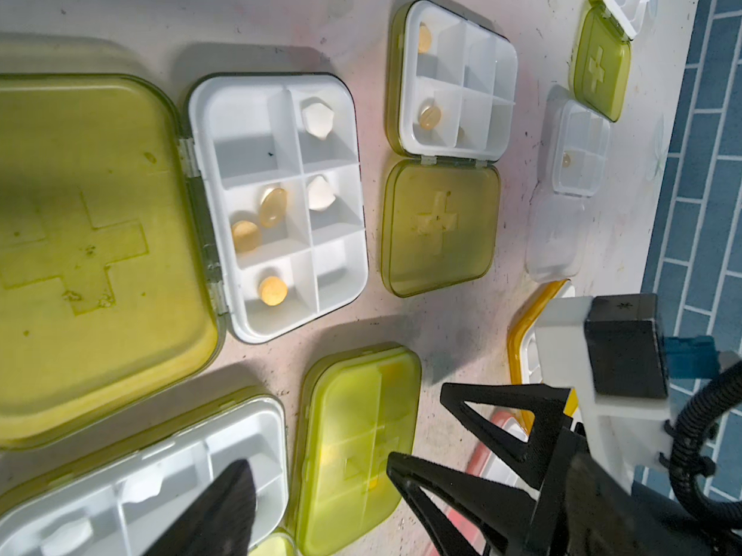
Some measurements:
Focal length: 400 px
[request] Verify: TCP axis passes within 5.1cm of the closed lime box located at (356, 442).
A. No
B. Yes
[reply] A
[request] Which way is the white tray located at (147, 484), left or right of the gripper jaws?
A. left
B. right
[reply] A
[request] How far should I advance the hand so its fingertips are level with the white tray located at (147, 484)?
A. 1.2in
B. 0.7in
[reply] A
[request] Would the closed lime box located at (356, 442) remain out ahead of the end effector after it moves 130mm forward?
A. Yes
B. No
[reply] B
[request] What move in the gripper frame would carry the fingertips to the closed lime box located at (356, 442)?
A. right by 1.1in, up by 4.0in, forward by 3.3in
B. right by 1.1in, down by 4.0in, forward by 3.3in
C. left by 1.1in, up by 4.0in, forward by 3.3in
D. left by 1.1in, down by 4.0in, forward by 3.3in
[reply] D
